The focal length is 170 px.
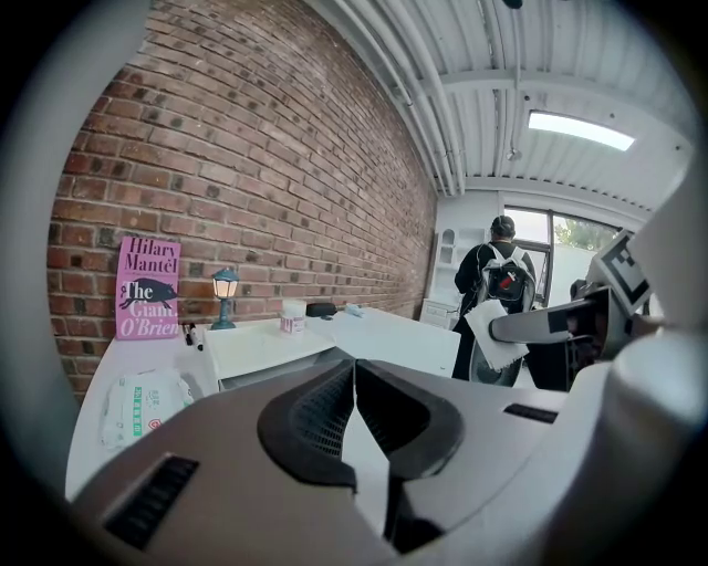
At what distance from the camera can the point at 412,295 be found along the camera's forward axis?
2.104 m

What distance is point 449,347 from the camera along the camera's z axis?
0.588m

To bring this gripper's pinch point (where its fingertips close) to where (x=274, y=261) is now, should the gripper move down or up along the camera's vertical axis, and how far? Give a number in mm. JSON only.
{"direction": "up", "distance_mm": 124}

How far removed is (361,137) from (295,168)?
22.34 inches

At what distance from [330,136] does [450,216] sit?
2646 millimetres

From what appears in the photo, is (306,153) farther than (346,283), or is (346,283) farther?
(346,283)

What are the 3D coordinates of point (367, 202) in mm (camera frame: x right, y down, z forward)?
(103, -489, 996)

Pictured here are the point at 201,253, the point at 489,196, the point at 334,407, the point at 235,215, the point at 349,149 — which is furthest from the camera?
the point at 489,196

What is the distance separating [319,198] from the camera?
2.290 ft

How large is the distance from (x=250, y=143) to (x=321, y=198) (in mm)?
366

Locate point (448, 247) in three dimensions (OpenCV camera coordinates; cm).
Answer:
(147.7, -50.6, 231.6)

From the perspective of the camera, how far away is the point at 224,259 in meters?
0.445

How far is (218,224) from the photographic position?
41.3 cm

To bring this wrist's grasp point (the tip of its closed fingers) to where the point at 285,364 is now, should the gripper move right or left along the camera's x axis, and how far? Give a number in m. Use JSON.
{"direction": "left", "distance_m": 0.131}

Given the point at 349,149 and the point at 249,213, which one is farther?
the point at 349,149

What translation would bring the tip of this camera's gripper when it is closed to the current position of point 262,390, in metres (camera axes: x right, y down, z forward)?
(-0.048, -0.004, -0.048)

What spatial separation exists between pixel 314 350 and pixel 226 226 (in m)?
0.456

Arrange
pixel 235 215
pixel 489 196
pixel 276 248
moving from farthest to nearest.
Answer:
1. pixel 489 196
2. pixel 276 248
3. pixel 235 215

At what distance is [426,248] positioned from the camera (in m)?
2.329

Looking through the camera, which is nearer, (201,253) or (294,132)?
(201,253)

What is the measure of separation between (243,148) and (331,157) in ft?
1.382

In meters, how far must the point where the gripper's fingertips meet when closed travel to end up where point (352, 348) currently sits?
0.406

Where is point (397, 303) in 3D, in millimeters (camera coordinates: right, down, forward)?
(482, 244, 1702)

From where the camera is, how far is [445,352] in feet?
1.774

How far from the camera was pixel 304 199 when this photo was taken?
642 millimetres

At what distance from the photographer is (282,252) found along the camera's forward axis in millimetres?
611

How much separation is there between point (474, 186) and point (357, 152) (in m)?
2.623
